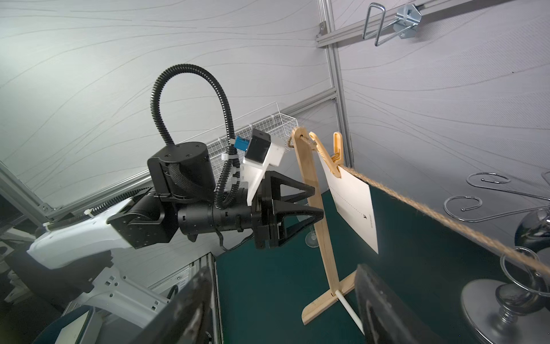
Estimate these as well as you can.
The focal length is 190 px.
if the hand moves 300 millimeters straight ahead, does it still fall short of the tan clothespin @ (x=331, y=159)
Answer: no
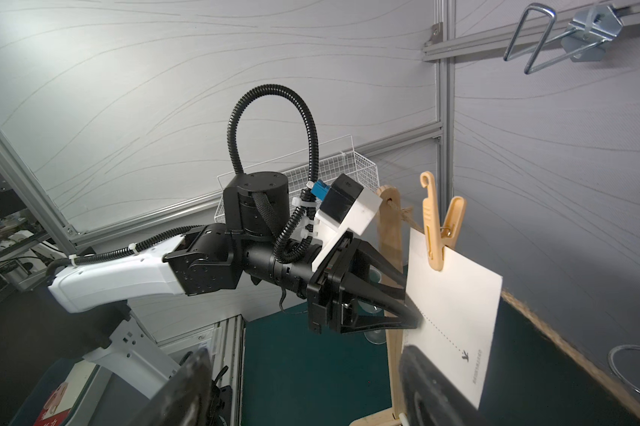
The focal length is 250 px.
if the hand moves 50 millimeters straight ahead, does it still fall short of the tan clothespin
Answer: yes
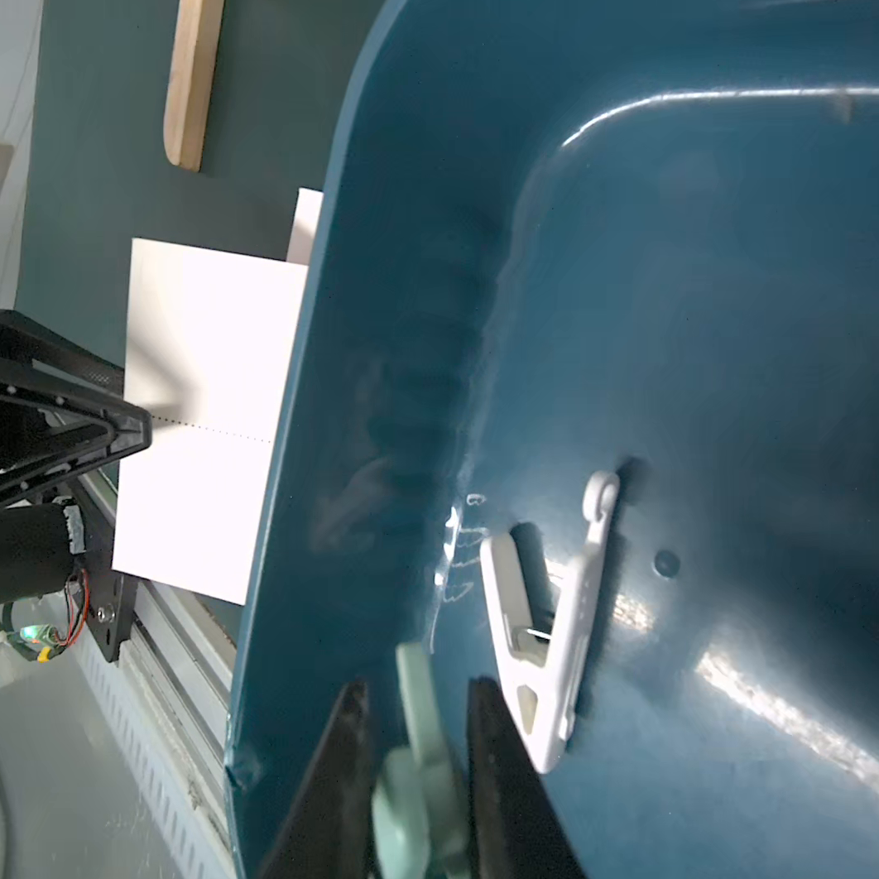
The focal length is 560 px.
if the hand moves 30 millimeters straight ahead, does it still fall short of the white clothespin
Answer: yes
